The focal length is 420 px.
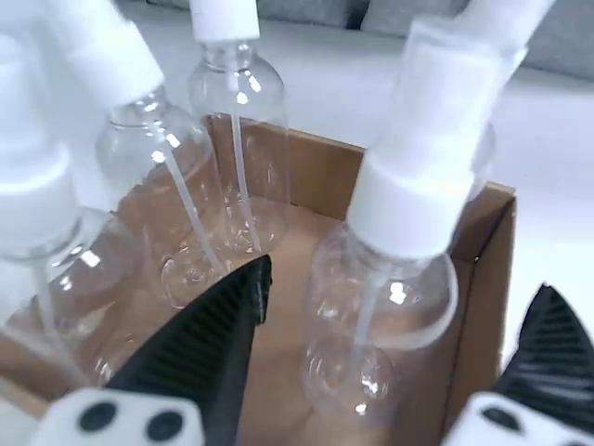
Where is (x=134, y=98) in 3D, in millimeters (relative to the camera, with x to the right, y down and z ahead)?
(-51, -37, 124)

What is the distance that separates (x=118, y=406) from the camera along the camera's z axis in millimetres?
73

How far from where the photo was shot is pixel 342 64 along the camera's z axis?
0.350m

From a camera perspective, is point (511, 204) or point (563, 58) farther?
point (563, 58)

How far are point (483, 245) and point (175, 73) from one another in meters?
0.267

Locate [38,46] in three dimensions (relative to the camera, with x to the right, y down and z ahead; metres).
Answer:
(-0.232, -0.153, 0.363)

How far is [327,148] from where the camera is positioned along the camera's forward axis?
0.203 metres

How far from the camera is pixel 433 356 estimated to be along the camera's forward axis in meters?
0.189

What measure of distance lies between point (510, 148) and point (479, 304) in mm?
149

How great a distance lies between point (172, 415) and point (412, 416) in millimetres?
129

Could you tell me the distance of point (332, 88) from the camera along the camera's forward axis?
0.328 meters

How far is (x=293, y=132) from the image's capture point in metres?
0.208

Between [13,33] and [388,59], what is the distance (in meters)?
0.338

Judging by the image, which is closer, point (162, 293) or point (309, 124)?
point (162, 293)

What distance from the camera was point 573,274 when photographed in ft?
0.736

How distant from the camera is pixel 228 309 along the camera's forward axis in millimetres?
106

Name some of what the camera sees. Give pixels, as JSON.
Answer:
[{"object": "capped bottle", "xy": [385, 308]}]
